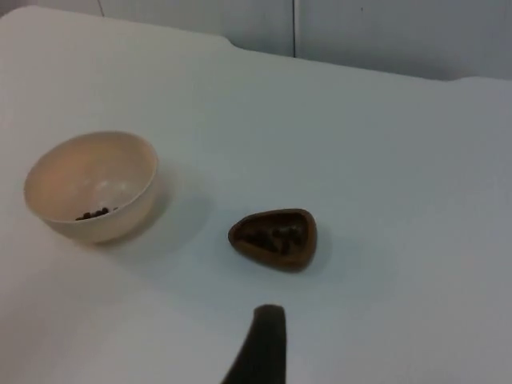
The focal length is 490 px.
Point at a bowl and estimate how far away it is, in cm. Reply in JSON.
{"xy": [97, 171], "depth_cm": 59.9}
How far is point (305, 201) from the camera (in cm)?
57.5
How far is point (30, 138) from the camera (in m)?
0.698
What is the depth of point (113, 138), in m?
0.581
